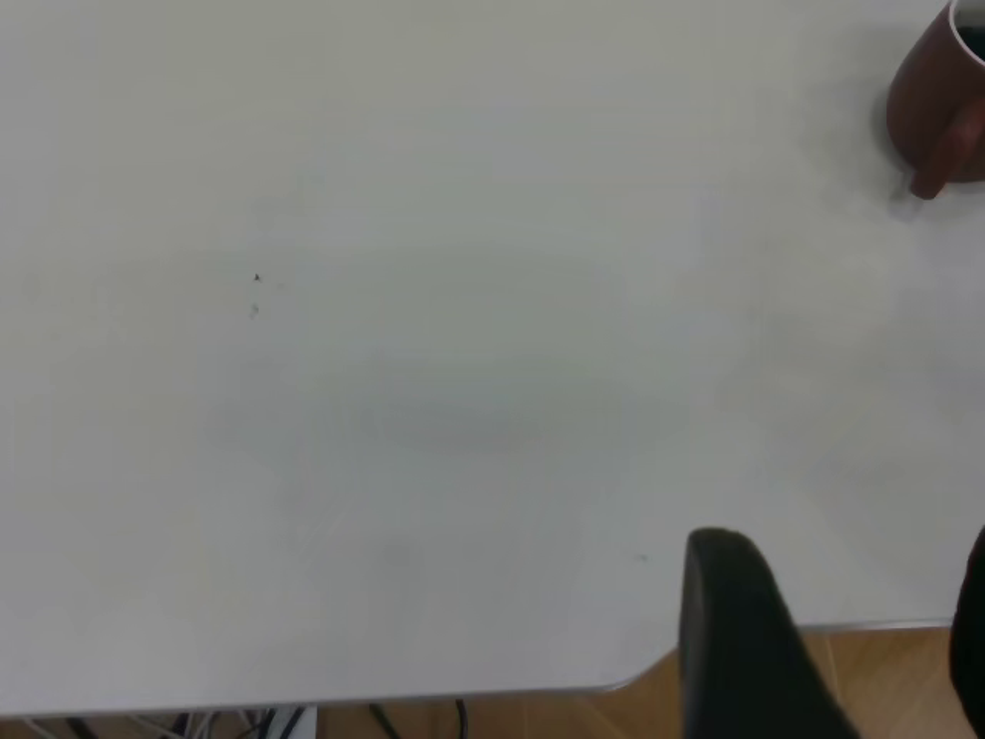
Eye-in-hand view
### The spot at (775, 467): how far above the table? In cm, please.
0.0cm

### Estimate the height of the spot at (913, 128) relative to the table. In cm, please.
3.0cm

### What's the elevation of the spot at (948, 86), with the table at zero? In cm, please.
6.9cm

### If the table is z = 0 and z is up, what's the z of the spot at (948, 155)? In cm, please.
5.0cm

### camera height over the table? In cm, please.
47.5cm

